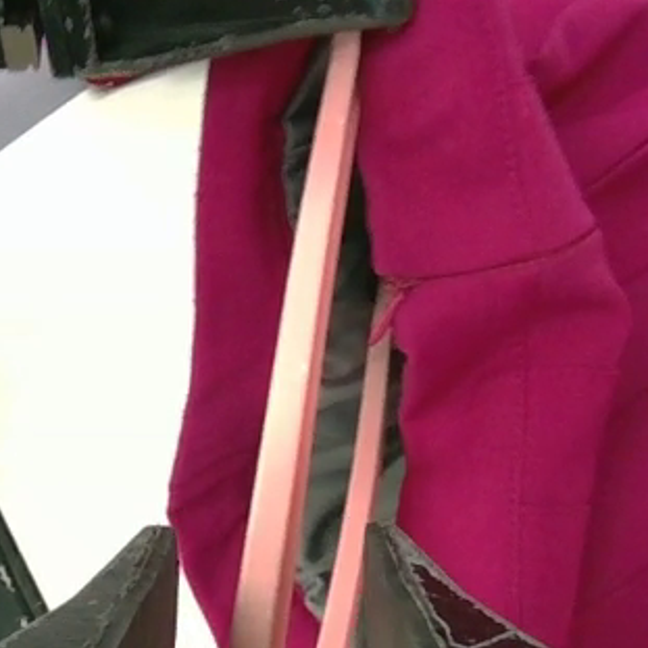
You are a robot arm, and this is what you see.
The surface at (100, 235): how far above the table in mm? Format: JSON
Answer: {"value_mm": 0}
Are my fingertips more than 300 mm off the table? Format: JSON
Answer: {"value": false}
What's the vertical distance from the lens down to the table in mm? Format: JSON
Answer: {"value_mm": 295}
